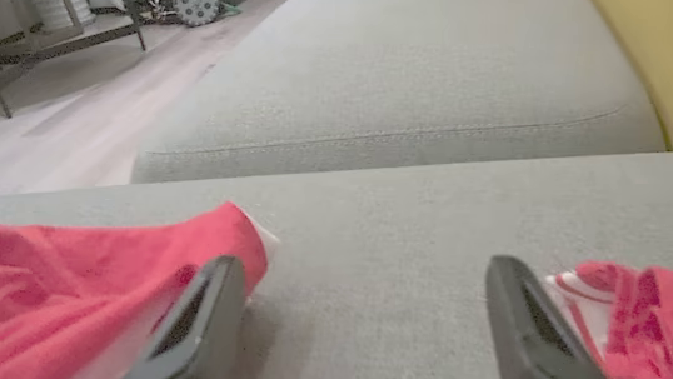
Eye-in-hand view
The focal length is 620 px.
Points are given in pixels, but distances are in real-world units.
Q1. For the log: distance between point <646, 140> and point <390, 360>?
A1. Around 43.2 centimeters

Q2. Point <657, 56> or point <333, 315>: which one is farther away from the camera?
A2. Point <657, 56>

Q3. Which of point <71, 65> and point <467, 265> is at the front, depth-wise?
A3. Point <467, 265>

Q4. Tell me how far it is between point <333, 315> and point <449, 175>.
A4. Around 16.4 centimeters

